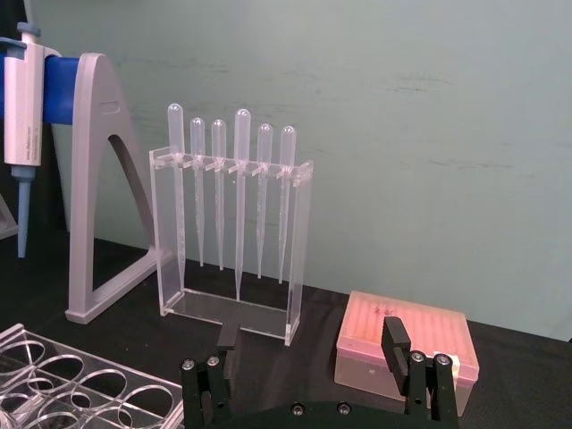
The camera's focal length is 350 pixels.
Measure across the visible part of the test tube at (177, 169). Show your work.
True size ~ 20.9 cm
Edge pixels: (174, 103), (183, 286)
Size in the image = sqrt((183 - 174)**2 + (286 - 103)**2) = 183 px
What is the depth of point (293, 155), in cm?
31.8
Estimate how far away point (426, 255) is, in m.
0.712
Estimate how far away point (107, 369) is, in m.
0.246
